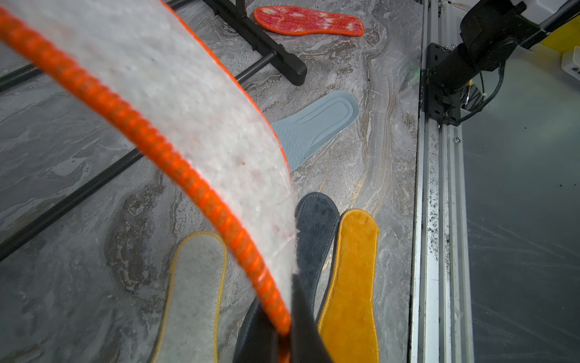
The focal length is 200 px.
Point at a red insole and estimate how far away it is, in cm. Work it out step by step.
Position in the image: (288, 20)
Edges: (255, 18), (363, 25)
Span in pixels = √((363 − 255)² + (25 − 18)²) = 108 px
Real span ≈ 23.2 cm
Distance = focal length × real span / span in pixels = 200 × 23.2 / 108 = 43.0 cm
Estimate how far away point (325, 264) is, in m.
0.273
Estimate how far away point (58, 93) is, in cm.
28.2
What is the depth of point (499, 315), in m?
0.291
